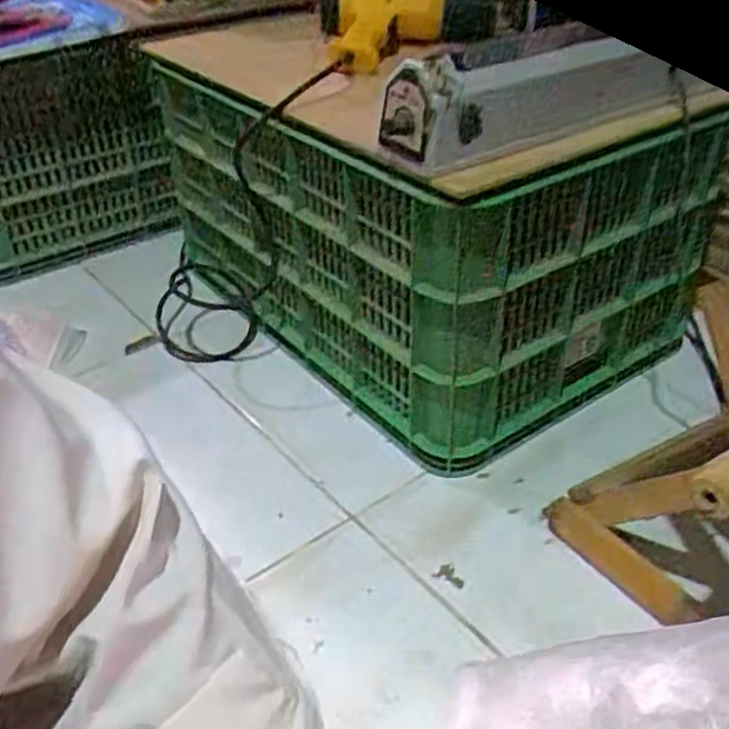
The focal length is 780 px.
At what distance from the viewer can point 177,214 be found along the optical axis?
1172 mm

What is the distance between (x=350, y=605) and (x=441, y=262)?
31.1 centimetres

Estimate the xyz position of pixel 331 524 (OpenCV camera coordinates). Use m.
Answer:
(-0.032, 0.155, 0.759)

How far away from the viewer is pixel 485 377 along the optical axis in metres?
0.755

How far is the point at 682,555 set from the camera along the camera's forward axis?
712 mm

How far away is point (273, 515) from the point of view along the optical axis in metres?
0.779

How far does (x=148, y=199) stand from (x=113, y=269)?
13.3 centimetres

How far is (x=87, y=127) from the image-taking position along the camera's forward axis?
1.200 m

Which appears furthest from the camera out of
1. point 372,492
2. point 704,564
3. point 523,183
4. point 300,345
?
point 300,345

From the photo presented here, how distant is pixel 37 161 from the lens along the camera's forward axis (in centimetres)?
115.1

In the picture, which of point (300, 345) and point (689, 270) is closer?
point (689, 270)

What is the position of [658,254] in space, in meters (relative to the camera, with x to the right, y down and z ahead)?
(0.313, -0.117, 0.826)

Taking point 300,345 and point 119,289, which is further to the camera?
point 119,289

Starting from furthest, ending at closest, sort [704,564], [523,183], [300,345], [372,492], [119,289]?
[119,289]
[300,345]
[372,492]
[704,564]
[523,183]

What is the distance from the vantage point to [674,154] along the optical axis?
74.2cm

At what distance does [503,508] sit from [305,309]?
34.3 centimetres

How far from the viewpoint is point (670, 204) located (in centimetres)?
78.9

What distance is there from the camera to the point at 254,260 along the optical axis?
3.207ft

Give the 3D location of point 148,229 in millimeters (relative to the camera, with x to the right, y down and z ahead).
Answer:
(-348, -219, 1265)

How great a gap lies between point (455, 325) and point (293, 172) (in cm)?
24.7

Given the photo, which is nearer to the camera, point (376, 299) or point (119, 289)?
point (376, 299)

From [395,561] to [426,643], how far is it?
0.091m

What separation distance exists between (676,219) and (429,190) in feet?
1.083
